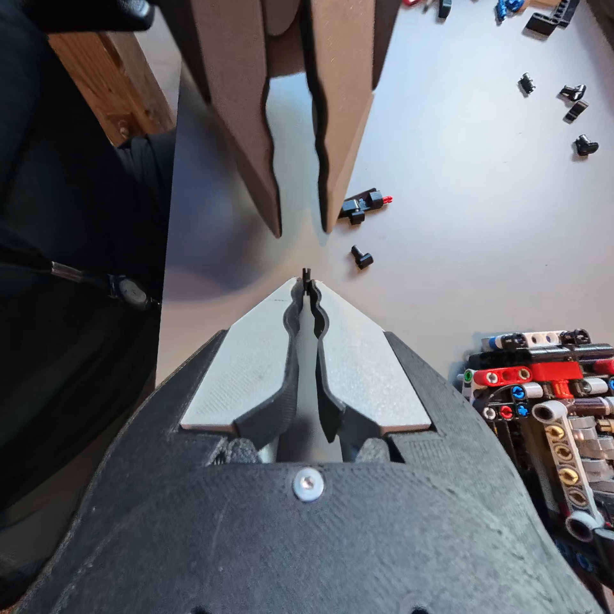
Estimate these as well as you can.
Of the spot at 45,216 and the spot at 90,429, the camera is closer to the spot at 45,216.
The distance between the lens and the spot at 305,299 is 16 cm.
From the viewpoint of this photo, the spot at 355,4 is 10 cm away.
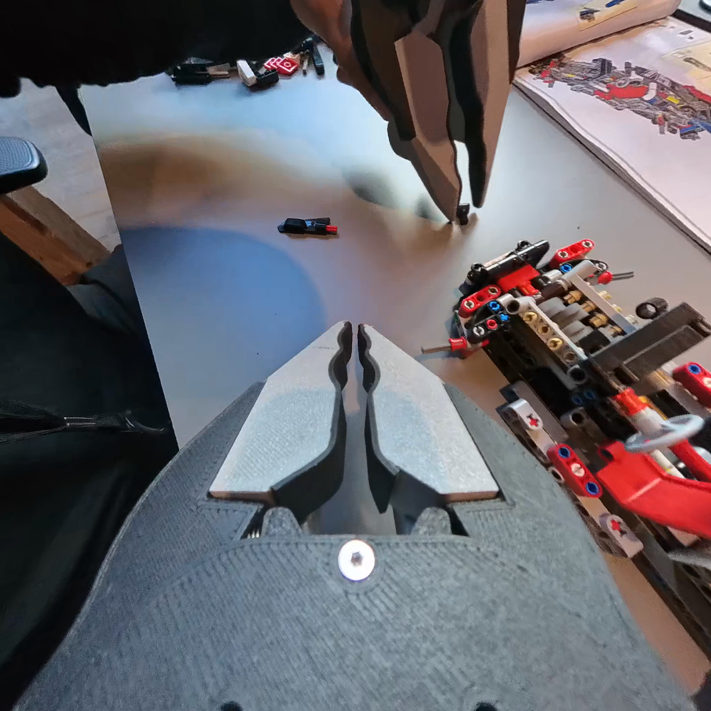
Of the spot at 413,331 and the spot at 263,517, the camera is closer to the spot at 263,517.
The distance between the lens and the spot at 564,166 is 23 cm.
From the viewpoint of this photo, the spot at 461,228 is 21 cm away.
